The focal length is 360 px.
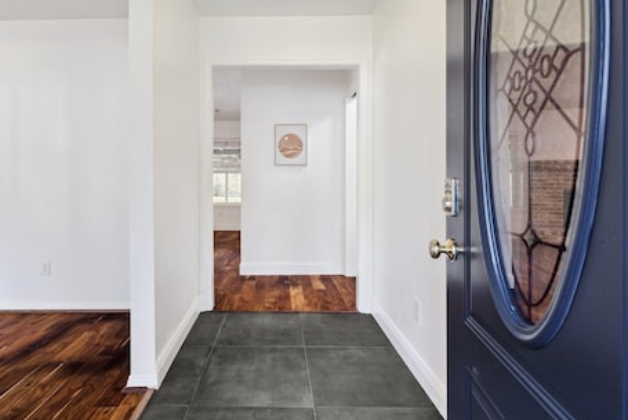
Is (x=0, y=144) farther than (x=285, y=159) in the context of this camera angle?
No

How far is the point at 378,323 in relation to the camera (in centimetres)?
285

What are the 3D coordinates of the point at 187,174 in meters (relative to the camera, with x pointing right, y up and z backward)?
(-0.93, 0.26, -2.48)

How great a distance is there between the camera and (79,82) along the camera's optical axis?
8.59 ft

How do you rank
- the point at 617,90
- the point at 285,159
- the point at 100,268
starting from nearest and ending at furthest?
the point at 617,90, the point at 100,268, the point at 285,159

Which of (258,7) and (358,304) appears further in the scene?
(358,304)

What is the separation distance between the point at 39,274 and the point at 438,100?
3.19m

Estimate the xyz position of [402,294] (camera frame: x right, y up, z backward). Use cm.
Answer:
(52, -51, -238)

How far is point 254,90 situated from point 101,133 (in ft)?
5.92

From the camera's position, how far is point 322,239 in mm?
4206

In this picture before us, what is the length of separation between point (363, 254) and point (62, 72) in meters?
2.88

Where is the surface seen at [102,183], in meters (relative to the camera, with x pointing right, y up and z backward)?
(-1.74, 0.22, -2.73)

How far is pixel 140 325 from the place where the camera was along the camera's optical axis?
1.82 metres

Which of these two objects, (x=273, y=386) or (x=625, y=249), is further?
(x=273, y=386)

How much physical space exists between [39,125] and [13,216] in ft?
2.56

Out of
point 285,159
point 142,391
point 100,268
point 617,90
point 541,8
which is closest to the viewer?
point 617,90

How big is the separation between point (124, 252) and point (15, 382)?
1.12 meters

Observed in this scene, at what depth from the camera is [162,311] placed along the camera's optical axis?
1.98m

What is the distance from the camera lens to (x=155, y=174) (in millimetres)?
1798

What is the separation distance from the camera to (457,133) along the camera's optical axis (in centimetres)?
100

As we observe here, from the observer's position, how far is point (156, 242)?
73.0 inches

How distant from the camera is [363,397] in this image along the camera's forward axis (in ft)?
6.39

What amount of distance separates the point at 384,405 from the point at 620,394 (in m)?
1.53
